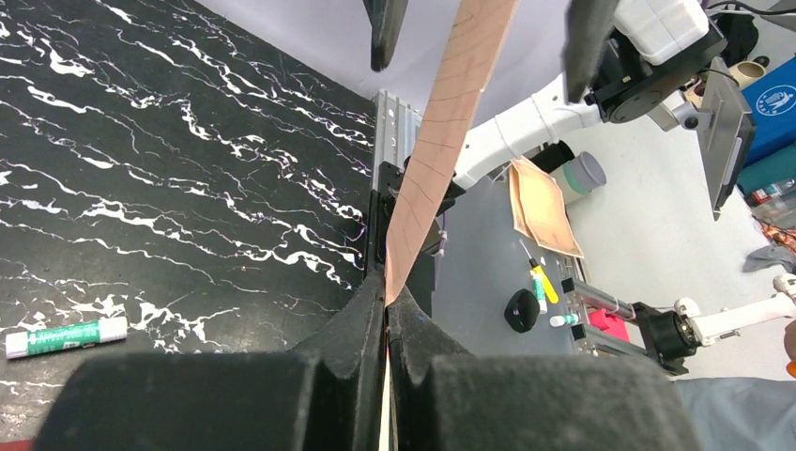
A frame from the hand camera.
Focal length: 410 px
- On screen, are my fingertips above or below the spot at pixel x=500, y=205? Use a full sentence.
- In the picture, the fingertips are below the spot at pixel x=500, y=205.
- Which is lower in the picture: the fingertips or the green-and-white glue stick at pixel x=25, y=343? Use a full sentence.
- The green-and-white glue stick at pixel x=25, y=343 is lower in the picture.
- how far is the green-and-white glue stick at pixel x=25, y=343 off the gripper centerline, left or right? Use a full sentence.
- The left/right displacement of the green-and-white glue stick at pixel x=25, y=343 relative to the tool tip is 28.9 cm to the left.
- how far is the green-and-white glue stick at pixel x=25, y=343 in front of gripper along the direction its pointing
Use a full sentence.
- The gripper's remaining advance to be level with the green-and-white glue stick at pixel x=25, y=343 is 5.2 cm.
